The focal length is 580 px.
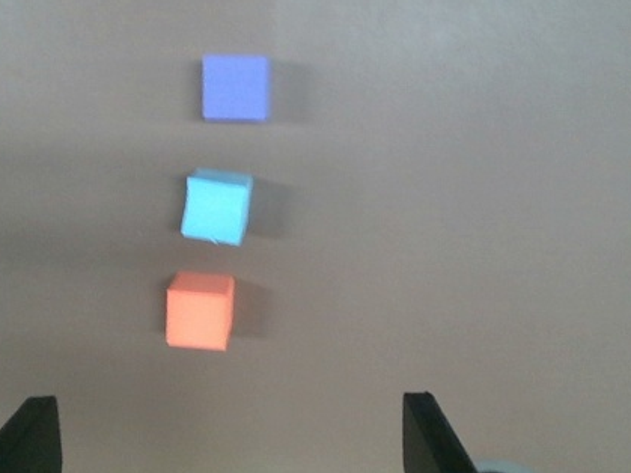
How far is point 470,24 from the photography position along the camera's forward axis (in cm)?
57.9

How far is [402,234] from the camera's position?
2.105 feet

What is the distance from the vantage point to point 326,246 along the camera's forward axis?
0.646 m

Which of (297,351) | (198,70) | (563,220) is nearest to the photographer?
(198,70)

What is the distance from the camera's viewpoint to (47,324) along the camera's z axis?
0.676 meters

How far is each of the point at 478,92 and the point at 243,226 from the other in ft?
0.905

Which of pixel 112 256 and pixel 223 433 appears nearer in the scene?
pixel 112 256

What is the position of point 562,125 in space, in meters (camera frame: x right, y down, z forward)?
(0.252, -0.114, 0.608)

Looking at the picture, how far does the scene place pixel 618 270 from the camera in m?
0.651

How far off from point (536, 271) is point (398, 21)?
305 millimetres

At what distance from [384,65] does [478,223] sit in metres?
0.196

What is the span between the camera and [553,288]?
2.156 feet

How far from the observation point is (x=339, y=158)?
0.619 meters

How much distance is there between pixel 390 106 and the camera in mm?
603

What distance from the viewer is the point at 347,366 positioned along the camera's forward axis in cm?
68.6

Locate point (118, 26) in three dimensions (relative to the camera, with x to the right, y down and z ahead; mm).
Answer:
(-206, -220, 580)

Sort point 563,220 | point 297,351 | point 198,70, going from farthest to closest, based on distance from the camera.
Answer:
point 297,351
point 563,220
point 198,70

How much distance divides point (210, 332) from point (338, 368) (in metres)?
0.163

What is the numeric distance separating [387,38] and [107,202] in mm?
350

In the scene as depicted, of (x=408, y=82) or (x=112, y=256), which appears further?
(x=112, y=256)

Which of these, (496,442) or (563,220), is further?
(496,442)

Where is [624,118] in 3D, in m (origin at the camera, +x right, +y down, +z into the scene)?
(0.312, -0.121, 0.605)

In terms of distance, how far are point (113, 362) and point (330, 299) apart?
270mm
